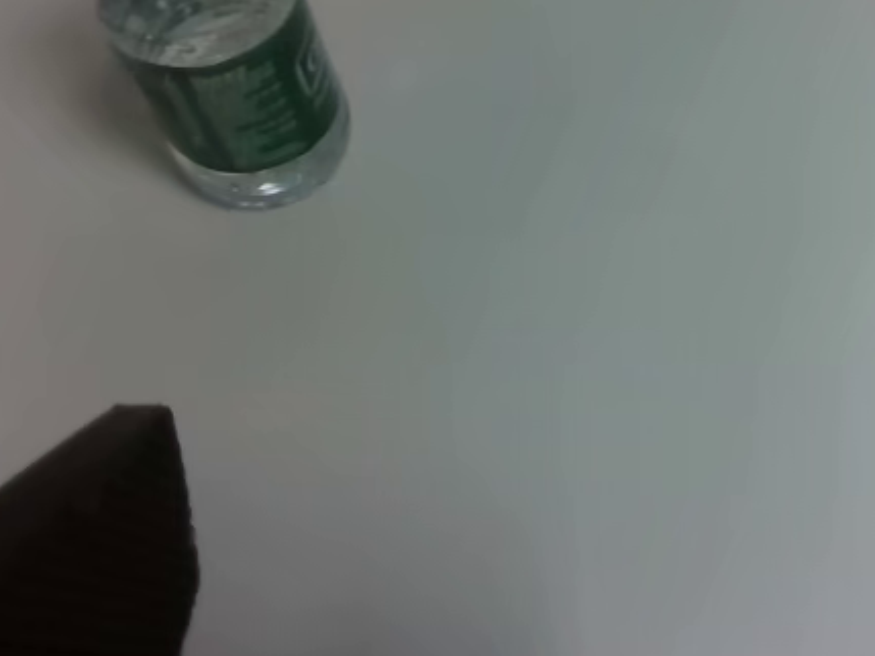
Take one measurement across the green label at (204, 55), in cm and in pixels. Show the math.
Real span ≈ 5.2 cm
Edges: (138, 85), (306, 10)
Span in pixels = sqrt((306 - 138)^2 + (85 - 10)^2) = 184 px
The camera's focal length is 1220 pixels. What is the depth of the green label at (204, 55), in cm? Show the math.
Distance = focal length * real span / span in pixels = 1220 * 5.2 / 184 = 34.5 cm
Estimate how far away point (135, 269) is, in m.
0.395
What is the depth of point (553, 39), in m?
0.448
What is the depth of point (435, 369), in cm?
37.0
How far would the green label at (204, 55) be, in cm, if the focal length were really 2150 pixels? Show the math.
Distance = focal length * real span / span in pixels = 2150 * 5.2 / 184 = 60.8 cm
